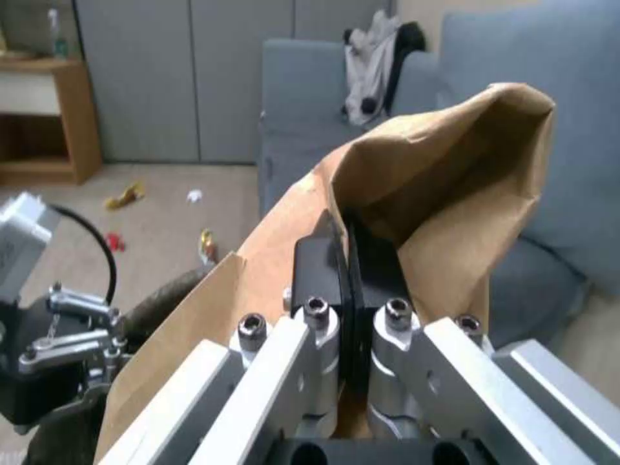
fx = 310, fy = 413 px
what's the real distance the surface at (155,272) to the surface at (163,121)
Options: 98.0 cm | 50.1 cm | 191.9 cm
98.0 cm
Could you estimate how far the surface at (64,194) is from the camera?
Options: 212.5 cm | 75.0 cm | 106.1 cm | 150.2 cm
150.2 cm
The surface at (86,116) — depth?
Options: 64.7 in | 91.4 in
64.7 in
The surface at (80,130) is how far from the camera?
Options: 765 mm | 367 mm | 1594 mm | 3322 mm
1594 mm
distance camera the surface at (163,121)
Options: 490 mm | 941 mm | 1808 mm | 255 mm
1808 mm
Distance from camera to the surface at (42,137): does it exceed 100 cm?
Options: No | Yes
Yes
